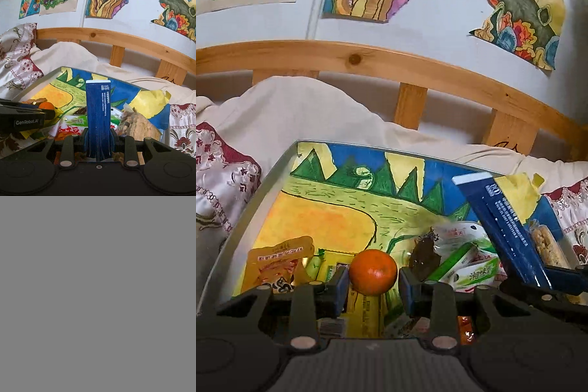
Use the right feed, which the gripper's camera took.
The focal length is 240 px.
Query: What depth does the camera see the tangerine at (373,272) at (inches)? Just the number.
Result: 5.7
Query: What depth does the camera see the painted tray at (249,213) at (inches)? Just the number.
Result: 8.0
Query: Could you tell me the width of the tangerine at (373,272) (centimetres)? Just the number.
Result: 3.1
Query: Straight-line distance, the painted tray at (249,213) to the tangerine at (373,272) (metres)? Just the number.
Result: 0.134
